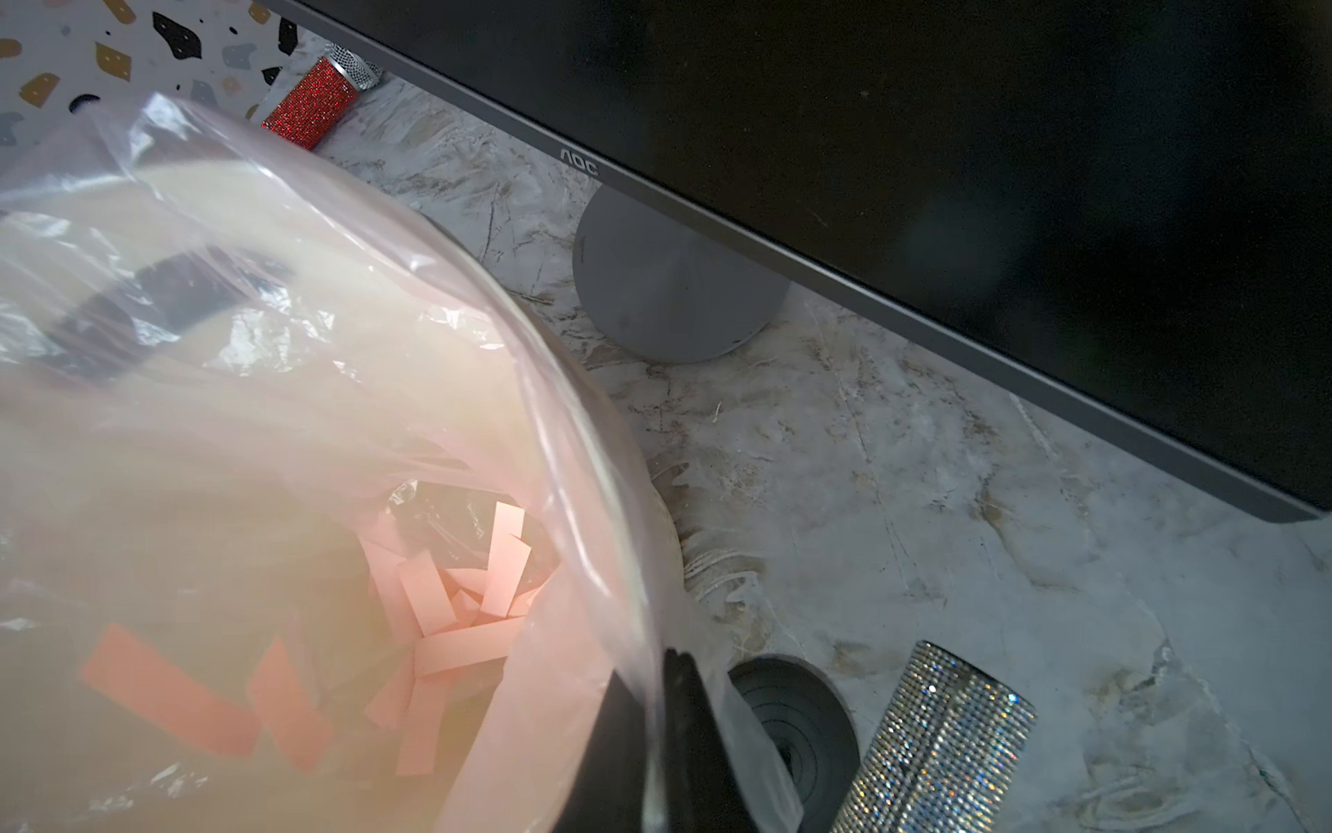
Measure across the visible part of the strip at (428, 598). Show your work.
Actual size ~ 4.9 cm
Opposite edges: (412, 558), (442, 631)
Apparent size = sqrt((442 - 412)**2 + (631 - 558)**2) = 79 px
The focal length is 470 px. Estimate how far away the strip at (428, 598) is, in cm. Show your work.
Distance = focal length * actual size / apparent size = 470 * 4.9 / 79 = 29.2 cm
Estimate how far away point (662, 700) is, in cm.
7.8
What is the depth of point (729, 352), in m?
0.399
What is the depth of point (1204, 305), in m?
0.126
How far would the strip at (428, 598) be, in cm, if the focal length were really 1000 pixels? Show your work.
Distance = focal length * actual size / apparent size = 1000 * 4.9 / 79 = 62.0 cm
